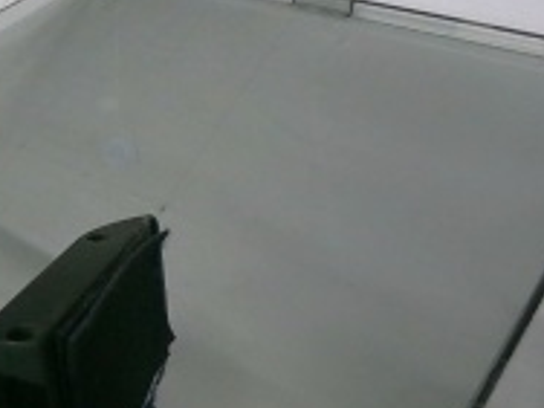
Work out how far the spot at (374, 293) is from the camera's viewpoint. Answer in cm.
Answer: about 13.0 centimeters
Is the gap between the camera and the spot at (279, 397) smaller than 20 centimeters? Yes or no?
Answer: yes
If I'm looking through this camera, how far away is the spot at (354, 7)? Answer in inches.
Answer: about 6.9 inches
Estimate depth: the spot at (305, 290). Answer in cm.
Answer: about 13.6 centimeters
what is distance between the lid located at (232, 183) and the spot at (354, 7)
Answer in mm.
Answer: about 61 millimeters
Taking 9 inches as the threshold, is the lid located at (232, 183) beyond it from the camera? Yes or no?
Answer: no
